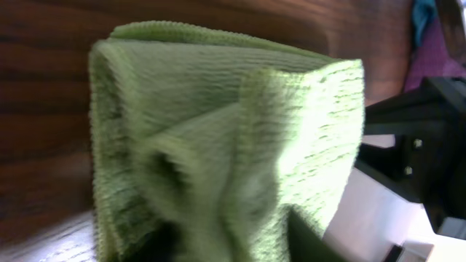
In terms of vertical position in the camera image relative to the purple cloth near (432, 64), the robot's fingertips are further down.
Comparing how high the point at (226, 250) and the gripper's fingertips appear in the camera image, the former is lower.
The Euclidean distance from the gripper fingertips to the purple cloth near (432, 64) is 34.4 cm.
